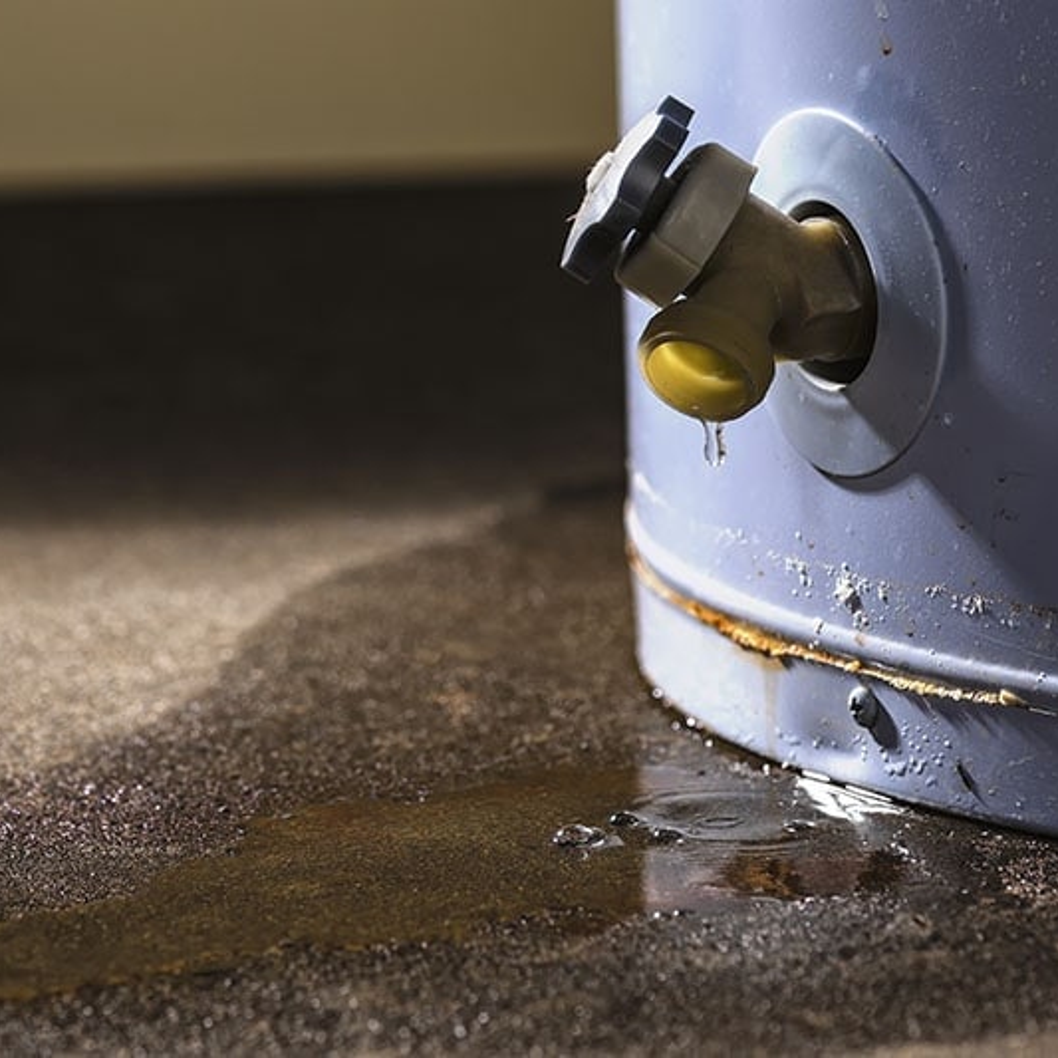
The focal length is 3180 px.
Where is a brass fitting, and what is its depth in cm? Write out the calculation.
Pixel: (721, 272)
Endpoints: (598, 165), (848, 380)
Apparent size = sqrt((848 - 598)^2 + (380 - 165)^2) = 330 px
Physical size ≈ 7.5 cm
Distance from the camera = focal length * physical size / apparent size = 3180 * 7.5 / 330 = 72.3 cm
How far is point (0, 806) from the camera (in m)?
0.787
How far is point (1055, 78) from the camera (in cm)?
69.3
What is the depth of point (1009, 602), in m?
0.724
